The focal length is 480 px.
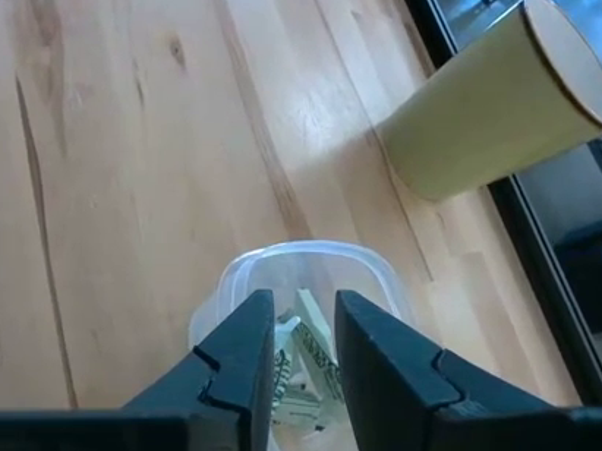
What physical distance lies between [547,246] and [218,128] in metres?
0.295

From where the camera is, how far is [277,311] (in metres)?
0.180

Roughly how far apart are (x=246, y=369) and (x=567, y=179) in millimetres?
3237

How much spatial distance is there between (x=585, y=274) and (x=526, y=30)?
102.27 inches

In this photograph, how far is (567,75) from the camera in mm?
266

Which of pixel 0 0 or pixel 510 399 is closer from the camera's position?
pixel 510 399

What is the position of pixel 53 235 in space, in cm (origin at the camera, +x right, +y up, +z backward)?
(-9.7, -0.4, -18.0)

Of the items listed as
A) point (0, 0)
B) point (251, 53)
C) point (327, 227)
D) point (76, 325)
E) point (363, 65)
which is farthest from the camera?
point (363, 65)

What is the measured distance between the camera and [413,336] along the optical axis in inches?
3.29

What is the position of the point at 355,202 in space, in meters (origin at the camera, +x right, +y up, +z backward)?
(0.033, 0.014, -0.303)

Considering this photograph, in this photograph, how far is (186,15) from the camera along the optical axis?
277 mm

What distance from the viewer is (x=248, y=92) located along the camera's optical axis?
283 mm

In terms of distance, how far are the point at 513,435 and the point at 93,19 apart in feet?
0.840

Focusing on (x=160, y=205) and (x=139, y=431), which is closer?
(x=139, y=431)

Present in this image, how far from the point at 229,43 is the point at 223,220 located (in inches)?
4.81

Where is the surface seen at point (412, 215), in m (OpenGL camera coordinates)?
(0.076, 0.007, -0.336)

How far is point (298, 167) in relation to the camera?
28.4 centimetres

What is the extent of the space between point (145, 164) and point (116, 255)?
0.049 m

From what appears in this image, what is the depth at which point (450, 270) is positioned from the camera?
33.8 centimetres

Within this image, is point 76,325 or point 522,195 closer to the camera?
point 76,325

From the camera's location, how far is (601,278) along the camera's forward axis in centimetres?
243.3

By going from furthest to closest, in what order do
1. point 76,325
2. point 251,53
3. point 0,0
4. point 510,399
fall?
1. point 251,53
2. point 0,0
3. point 76,325
4. point 510,399

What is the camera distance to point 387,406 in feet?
0.253
